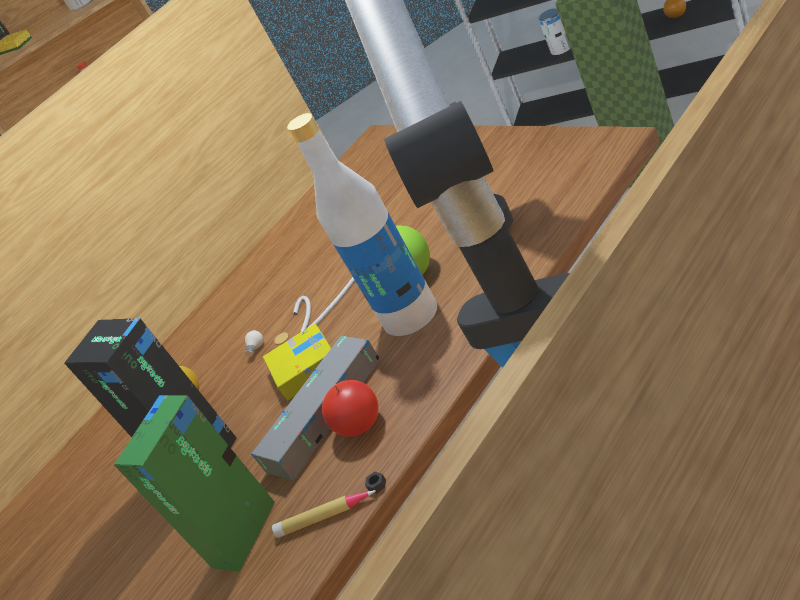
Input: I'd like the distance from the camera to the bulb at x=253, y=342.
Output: 1272 millimeters
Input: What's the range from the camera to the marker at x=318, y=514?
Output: 989 millimeters
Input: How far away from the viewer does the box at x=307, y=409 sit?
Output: 1087 millimeters
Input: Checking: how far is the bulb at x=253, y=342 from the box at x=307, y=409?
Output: 218 millimeters
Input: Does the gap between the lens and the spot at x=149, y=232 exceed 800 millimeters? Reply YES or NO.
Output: YES
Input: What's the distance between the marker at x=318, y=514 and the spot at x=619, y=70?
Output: 1591 millimeters
